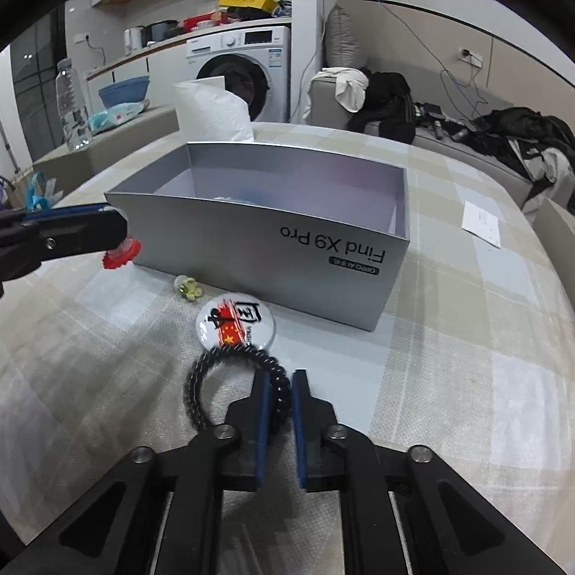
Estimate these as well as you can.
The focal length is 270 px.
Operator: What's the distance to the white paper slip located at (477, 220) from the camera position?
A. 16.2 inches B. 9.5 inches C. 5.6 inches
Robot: B.
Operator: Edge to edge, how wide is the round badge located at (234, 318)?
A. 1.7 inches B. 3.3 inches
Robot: A.
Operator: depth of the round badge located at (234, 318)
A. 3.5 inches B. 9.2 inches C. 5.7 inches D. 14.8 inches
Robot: C.
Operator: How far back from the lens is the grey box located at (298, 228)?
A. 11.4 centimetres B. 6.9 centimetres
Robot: A.
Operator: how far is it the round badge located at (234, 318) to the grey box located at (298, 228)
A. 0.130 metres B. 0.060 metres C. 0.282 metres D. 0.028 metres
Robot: B.
